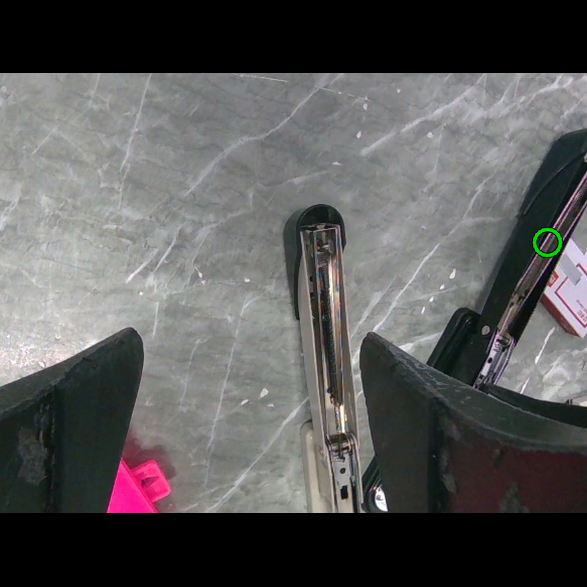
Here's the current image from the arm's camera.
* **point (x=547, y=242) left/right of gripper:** right
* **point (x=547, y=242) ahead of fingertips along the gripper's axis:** 4 inches
